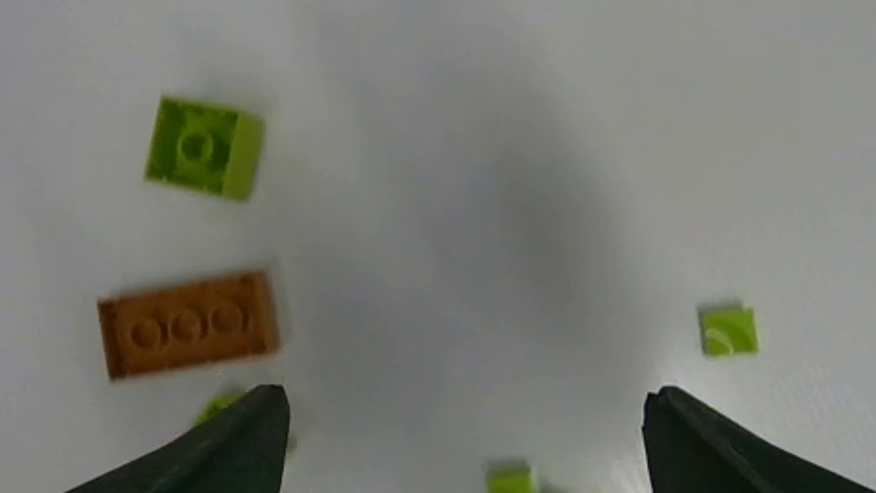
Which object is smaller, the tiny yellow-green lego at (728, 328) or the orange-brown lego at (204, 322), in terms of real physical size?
The tiny yellow-green lego

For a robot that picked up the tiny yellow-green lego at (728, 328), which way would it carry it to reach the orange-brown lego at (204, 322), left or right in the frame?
Left

